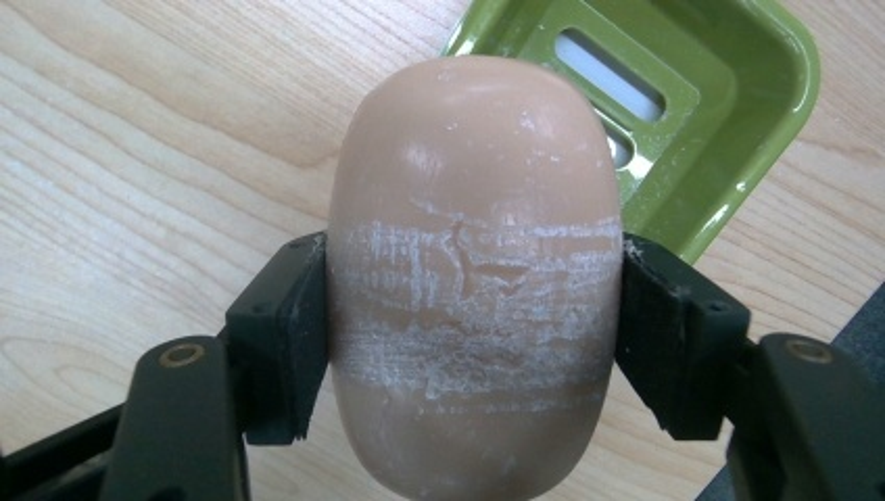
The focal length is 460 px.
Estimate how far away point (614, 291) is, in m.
0.084
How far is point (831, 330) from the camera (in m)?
0.178
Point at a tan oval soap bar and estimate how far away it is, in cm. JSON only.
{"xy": [474, 261], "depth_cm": 7.2}
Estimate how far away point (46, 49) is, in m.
0.147
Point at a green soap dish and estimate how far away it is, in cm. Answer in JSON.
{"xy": [698, 67], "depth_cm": 14.4}
